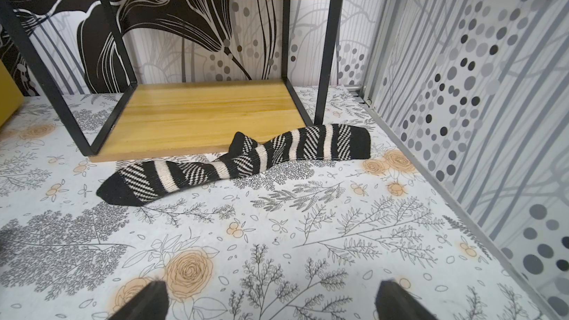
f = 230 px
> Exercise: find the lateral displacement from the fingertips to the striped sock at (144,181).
Left 130mm
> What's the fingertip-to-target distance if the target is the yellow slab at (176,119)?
311mm
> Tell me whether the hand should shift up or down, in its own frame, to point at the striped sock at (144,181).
Down
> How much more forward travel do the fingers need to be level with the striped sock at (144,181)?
138mm
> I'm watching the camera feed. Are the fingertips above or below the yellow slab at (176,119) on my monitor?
Below
